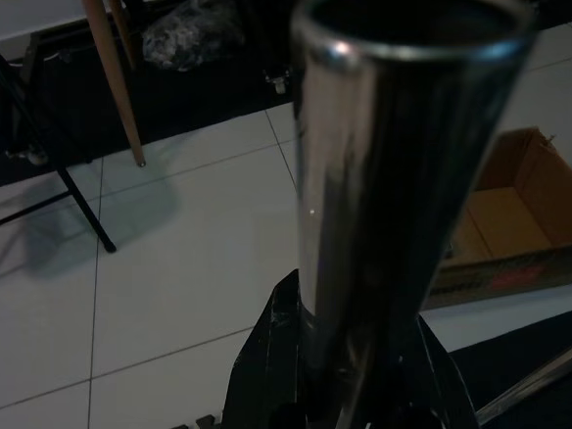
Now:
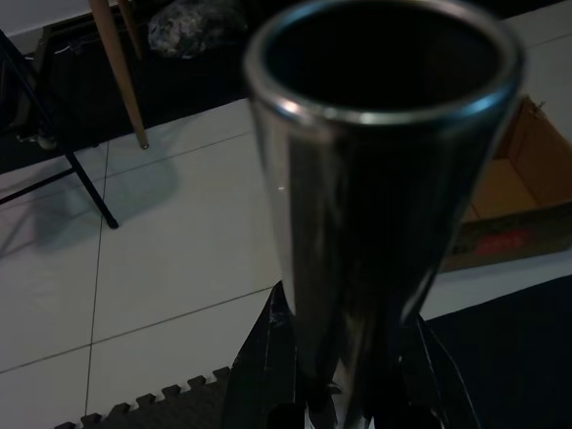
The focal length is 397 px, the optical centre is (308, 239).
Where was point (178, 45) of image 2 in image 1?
[174, 58]
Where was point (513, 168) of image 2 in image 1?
[520, 197]
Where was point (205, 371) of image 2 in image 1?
[213, 409]
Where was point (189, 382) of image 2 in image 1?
[197, 422]
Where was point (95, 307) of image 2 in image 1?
[94, 338]
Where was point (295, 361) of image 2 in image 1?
on the gripper
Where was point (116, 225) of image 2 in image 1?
[113, 249]
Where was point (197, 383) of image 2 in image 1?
[205, 423]
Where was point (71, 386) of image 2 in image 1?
[69, 425]
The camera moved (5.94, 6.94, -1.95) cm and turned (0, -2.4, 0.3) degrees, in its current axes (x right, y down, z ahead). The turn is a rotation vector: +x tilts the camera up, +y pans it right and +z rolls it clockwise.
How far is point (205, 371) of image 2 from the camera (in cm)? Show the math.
Match in image 1: (213, 409)
Lens distortion: small
Without the rotation = (213, 409) rotated by (0, 2.4, -0.3) degrees = (231, 408)
Parallax in y = 408 - 371 = 37 px
Pixels from centre = 408 - 239 = 169 px
Depth = (focal length × move down - pixels from centre × move ahead) / parallax = (397 × 6.94 - 169 × (-1.95)) / 37 = (2755.18 - (-329.55)) / 37 = 3084.73 / 37 = 83.4 cm
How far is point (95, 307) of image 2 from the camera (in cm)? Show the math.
Match in image 1: (94, 338)
Lens distortion: small
Without the rotation = (94, 338) rotated by (0, 2.4, -0.3) degrees = (116, 337)
Parallax in y = 337 - 307 = 30 px
Pixels from centre = 337 - 239 = 98 px
Depth = (focal length × move down - pixels from centre × move ahead) / parallax = (397 × 6.94 - 98 × (-1.95)) / 30 = (2755.18 - (-191.1)) / 30 = 2946.28 / 30 = 98.2 cm
